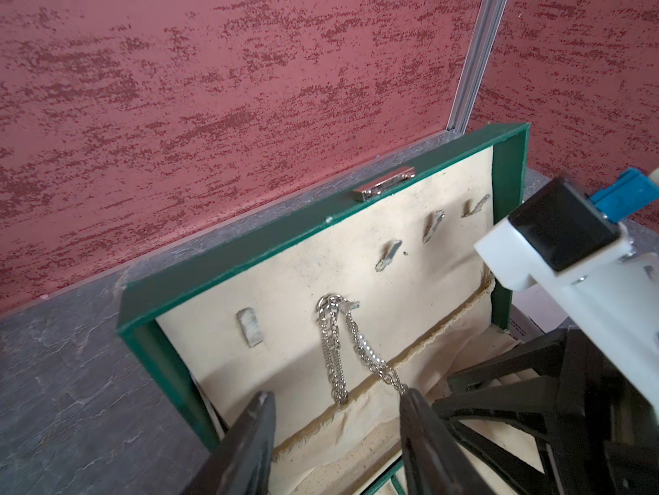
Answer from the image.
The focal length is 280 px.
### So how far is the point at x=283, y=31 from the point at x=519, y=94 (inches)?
19.2 in.

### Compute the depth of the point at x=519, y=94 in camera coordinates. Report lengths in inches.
21.6 in.

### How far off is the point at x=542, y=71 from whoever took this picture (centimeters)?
50.3 cm.

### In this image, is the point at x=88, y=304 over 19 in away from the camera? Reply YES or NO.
NO.

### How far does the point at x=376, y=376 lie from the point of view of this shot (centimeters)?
18.9 cm.

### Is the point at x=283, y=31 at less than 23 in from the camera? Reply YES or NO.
YES.

